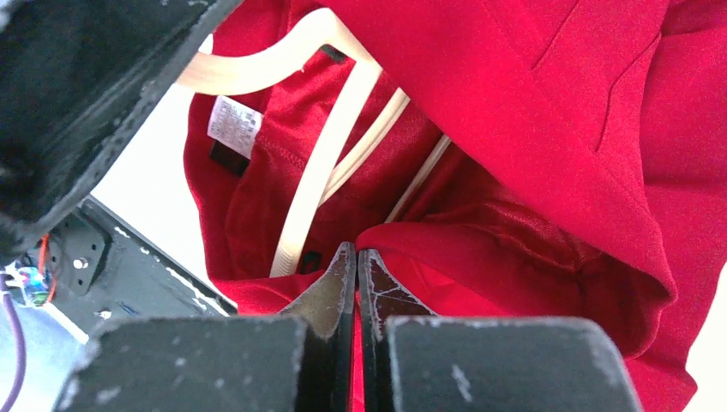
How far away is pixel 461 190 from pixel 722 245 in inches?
5.47

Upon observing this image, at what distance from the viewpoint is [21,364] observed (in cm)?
39.6

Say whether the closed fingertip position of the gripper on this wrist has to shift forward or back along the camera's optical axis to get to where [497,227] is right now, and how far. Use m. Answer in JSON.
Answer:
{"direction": "forward", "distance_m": 0.073}

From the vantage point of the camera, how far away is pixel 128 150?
13.20 inches

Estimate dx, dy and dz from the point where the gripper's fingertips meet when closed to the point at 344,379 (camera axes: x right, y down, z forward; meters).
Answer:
(-0.001, 0.010, -0.093)

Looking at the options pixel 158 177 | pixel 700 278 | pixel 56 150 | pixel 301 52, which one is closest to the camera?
pixel 56 150

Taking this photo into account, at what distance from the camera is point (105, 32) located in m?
0.065

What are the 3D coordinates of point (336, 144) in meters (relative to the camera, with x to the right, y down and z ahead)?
(-0.010, -0.025, 0.145)

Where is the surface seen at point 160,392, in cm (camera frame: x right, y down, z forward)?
(-1.7, 1.5, 3.1)

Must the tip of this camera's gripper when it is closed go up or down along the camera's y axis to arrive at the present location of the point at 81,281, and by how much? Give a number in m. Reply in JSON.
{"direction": "down", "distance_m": 0.055}

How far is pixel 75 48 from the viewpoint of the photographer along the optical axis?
0.063 meters

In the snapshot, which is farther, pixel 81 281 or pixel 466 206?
pixel 81 281

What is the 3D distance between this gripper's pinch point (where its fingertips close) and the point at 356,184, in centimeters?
9.8

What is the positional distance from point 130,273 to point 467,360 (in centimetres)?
38.5

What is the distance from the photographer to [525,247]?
0.218 metres

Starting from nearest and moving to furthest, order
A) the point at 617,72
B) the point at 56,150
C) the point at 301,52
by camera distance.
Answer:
the point at 56,150 → the point at 301,52 → the point at 617,72

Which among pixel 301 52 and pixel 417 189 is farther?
pixel 417 189

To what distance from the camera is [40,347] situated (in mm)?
385

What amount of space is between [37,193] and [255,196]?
0.571 ft

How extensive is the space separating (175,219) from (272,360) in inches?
13.04

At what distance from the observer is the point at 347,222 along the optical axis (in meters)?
0.244

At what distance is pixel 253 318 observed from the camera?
0.115ft

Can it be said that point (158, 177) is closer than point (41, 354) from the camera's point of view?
Yes

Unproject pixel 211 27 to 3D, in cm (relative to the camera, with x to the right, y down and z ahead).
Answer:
(-3.1, -3.7, 7.7)

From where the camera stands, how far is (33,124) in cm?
6.4

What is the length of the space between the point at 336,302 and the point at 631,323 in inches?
6.41

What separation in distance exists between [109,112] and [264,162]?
183 mm
